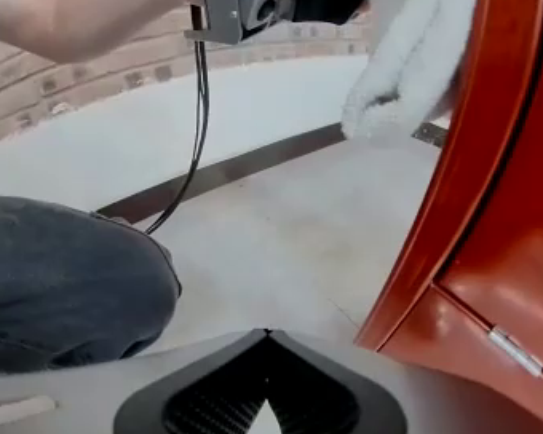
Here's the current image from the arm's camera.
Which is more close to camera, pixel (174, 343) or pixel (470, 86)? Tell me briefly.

Closer: pixel (470, 86)

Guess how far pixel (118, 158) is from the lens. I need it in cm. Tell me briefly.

56.6 cm.

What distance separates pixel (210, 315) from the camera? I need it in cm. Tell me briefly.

Maybe 44.2 cm.

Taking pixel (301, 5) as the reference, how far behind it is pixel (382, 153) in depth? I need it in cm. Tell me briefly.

About 73.5 cm further away.

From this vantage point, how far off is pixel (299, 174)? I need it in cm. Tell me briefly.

79.1 cm, roughly.

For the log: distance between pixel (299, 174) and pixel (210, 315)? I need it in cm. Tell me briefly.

About 52.6 cm, straight-line.

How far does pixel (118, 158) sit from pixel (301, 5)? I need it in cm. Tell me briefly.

Approximately 60.4 cm.

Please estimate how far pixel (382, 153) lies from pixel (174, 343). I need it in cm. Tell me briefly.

Approximately 90.2 cm.

